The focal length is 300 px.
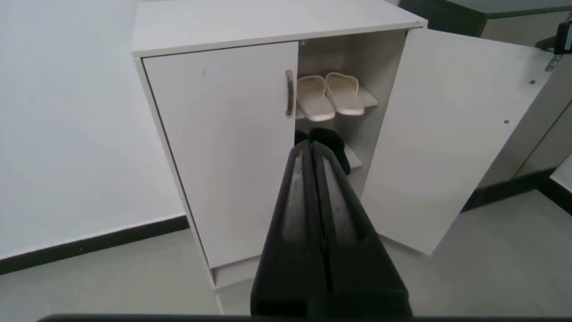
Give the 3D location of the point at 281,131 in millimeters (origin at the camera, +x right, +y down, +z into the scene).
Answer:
(-10, -62, 622)

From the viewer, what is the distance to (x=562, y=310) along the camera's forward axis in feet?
3.331

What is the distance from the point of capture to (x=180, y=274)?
3.381ft

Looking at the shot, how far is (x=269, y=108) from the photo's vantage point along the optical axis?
573mm

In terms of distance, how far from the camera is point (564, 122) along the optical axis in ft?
3.473

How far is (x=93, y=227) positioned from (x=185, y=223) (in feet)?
0.992

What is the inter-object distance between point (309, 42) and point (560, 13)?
0.588 meters

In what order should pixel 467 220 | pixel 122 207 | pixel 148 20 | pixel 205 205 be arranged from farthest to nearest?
pixel 467 220, pixel 122 207, pixel 205 205, pixel 148 20

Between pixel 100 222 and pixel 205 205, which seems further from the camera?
pixel 100 222

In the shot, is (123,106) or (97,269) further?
(97,269)

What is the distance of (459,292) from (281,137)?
35.89 inches

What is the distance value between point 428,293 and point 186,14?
1118 millimetres

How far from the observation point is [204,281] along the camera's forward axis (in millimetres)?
1015

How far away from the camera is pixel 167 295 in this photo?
98.1 cm

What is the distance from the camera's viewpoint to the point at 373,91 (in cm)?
77.9

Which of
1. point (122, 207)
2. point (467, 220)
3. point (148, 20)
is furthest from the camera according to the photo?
point (467, 220)

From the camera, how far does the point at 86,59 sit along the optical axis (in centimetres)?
68.3

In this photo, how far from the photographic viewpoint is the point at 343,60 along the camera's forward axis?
907 mm

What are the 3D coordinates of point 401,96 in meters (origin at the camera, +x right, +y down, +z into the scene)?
(0.262, -0.147, 0.670)

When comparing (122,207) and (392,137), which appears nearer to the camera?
(392,137)

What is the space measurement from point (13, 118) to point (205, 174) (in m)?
0.518

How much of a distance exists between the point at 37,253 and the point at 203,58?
1.022 metres

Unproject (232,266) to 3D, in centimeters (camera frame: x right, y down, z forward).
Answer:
(-18.6, 36.6, 102.4)
